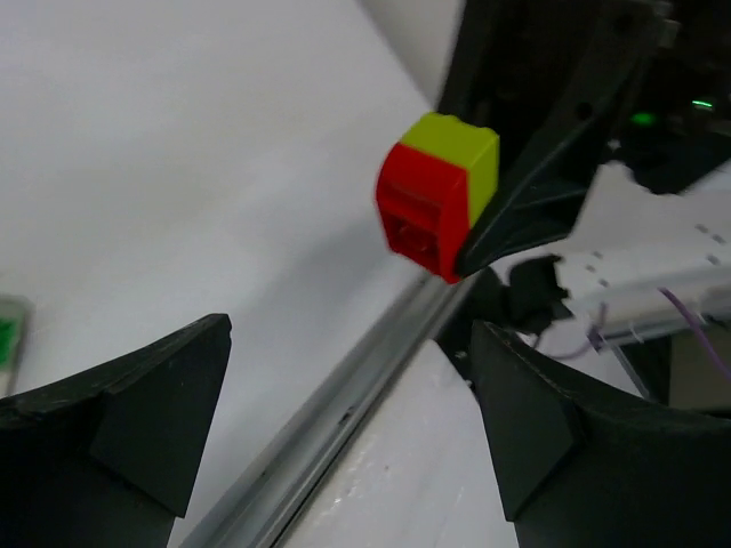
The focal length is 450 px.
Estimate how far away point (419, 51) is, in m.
0.792
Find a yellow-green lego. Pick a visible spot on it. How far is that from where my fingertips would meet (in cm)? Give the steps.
Where the fingertips would meet: pixel (347, 328), depth ≈ 14.9 cm
Yellow-green lego: pixel (471, 147), depth ≈ 16.1 cm
Ahead = object depth - fingertip depth = 16.1 - 14.9 = 1.2 cm
Right of the fingertips ≈ 4.4 cm
Down from the fingertips ≈ -6.4 cm
Total distance = √(ahead² + right² + down²) = √(1.2² + 4.4² + (-6.4)²) = 7.9 cm
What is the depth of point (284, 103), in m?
0.566
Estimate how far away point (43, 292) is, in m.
0.336
